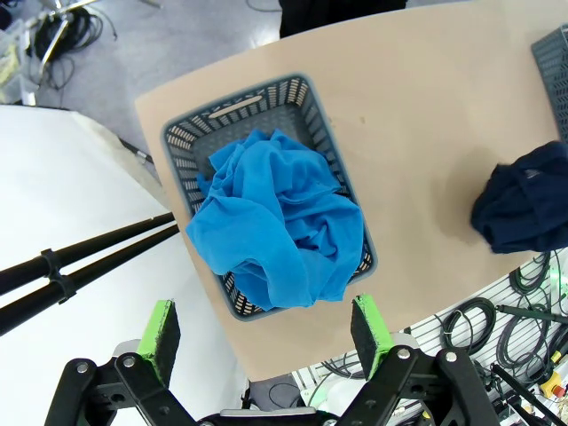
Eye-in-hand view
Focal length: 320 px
Does point [544, 348] appear deeper in the image than point [297, 185]? Reply YES or NO.
YES.

Please report how much more distance separates the camera from point [169, 182] than from point [69, 295].
About 20.7 centimeters.

What's the 3D distance point [69, 295] to point [169, 182]?
About 27.0 centimeters.

